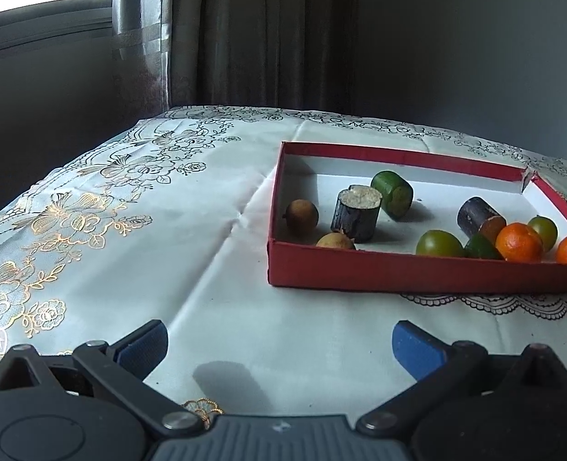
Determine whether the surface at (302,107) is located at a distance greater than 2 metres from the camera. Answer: no
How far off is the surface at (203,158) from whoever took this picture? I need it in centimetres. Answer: ~40.0 centimetres
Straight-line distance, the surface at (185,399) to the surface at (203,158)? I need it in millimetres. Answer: ~311 millimetres
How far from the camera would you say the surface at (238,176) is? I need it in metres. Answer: ~0.356 metres
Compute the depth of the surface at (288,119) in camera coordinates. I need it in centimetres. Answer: ~54.8 centimetres
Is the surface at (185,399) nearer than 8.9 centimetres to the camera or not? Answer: no
